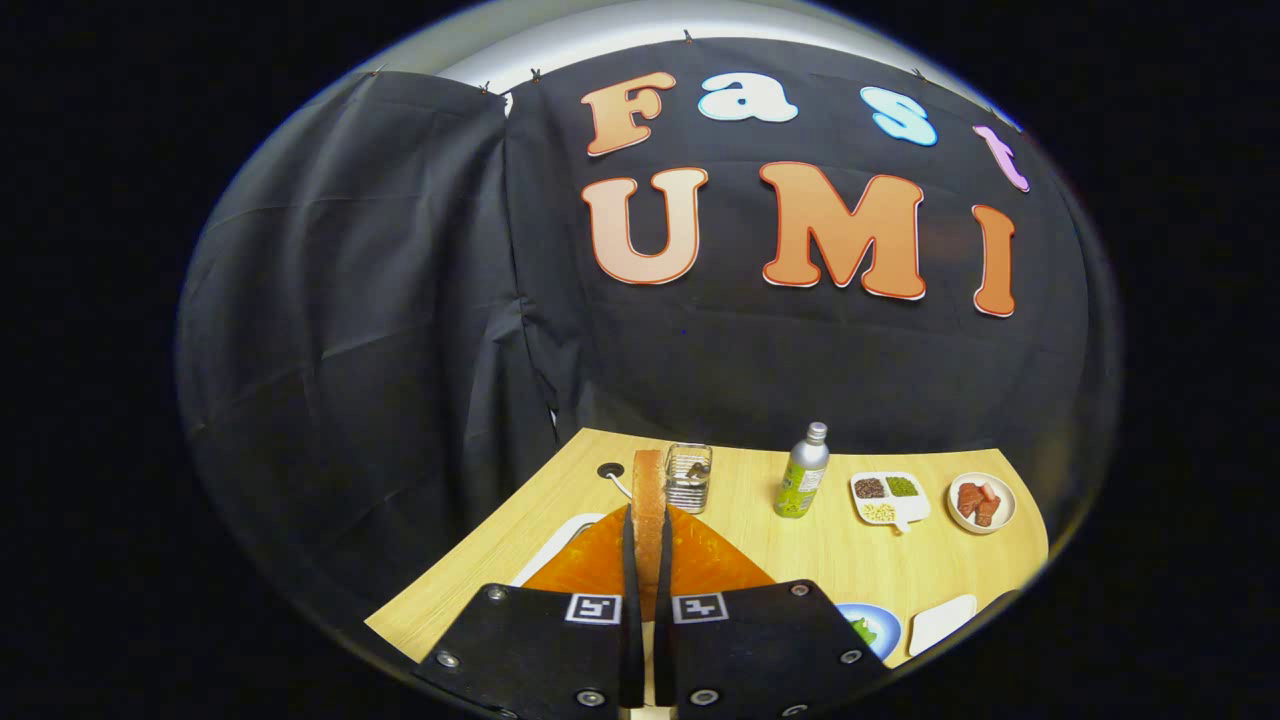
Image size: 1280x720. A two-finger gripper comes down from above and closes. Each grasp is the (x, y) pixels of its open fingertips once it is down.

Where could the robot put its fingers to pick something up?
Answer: [[793, 434], [831, 453]]

